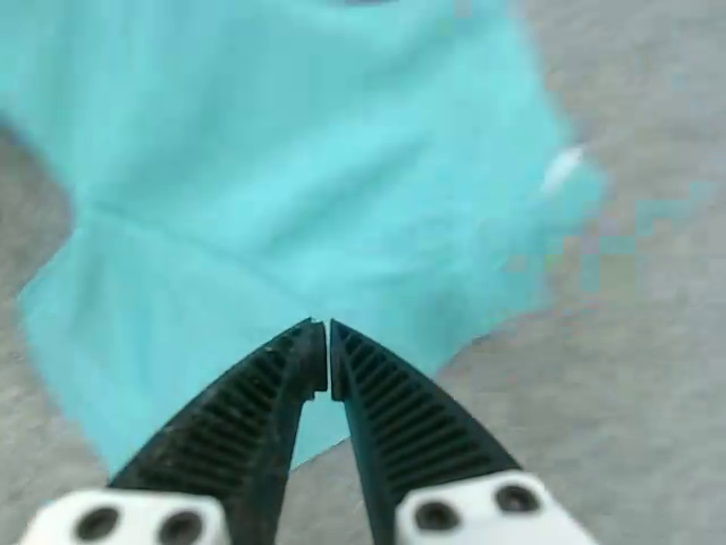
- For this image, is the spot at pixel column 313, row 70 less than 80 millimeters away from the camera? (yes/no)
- no
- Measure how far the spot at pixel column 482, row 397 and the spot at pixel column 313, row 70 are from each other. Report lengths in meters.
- about 0.155 meters
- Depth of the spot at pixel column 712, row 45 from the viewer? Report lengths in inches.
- about 8.6 inches
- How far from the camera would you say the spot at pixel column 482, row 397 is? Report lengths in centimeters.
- about 23.2 centimeters
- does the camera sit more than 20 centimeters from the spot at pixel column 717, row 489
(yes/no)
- yes
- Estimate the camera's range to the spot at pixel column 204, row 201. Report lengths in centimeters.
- about 18.6 centimeters
